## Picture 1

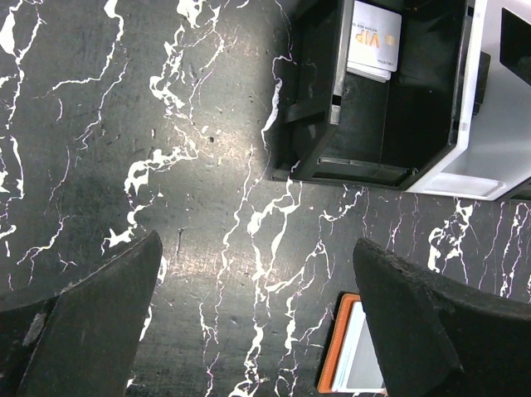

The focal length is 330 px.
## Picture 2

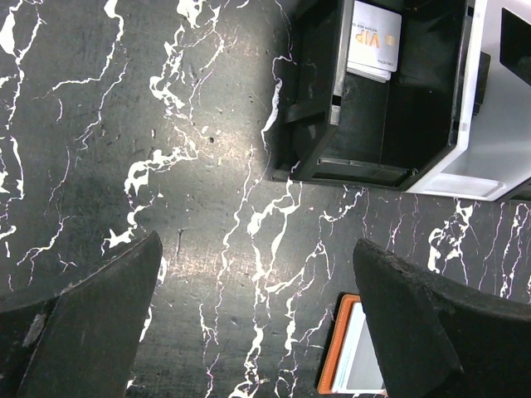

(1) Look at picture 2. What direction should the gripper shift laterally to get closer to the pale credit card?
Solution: right
